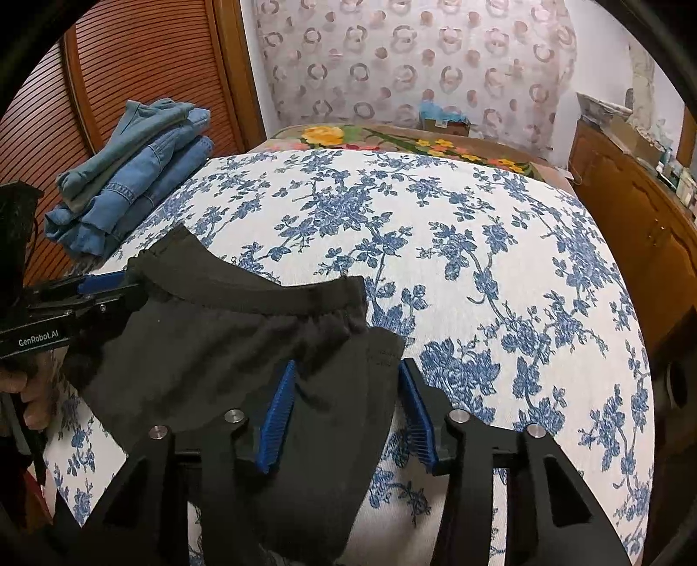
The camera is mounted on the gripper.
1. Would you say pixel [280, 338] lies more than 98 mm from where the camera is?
yes
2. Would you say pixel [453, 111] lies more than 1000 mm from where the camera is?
yes
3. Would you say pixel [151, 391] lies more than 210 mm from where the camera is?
no
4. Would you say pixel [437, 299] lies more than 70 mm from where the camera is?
yes
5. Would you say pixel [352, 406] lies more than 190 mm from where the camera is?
no
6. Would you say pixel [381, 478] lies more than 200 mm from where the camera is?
no
